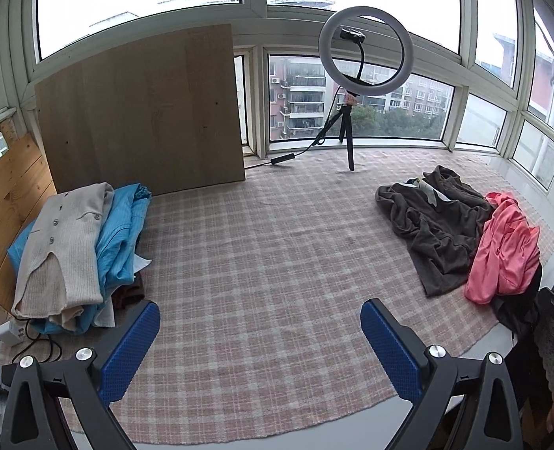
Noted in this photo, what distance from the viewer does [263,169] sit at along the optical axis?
66.1cm

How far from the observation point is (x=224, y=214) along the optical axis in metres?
0.52

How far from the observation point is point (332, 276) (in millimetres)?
400

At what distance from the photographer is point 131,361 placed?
0.07m

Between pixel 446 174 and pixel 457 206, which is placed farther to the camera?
pixel 446 174

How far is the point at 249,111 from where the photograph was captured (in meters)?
0.64

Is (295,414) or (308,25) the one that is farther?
(308,25)

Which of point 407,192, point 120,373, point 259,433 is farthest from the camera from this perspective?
point 407,192

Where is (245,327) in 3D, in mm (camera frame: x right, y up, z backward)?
(-45, -150, -330)

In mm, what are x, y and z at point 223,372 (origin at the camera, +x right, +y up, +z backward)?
(-69, -199, -277)

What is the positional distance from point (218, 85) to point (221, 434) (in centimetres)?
64.8

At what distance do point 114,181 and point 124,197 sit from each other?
0.21 metres

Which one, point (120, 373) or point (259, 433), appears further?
point (259, 433)

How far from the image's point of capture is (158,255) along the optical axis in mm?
426

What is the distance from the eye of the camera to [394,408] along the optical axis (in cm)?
23.2

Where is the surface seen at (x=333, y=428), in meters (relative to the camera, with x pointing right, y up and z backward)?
(0.078, -0.258, -0.221)

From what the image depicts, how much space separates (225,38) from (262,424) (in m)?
0.71

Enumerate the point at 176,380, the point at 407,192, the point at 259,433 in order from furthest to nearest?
the point at 407,192
the point at 176,380
the point at 259,433

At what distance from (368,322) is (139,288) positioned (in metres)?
0.38

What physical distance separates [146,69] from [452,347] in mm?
819

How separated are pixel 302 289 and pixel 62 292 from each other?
0.38 m

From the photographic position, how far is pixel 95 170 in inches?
19.21

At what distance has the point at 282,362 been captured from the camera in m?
0.29
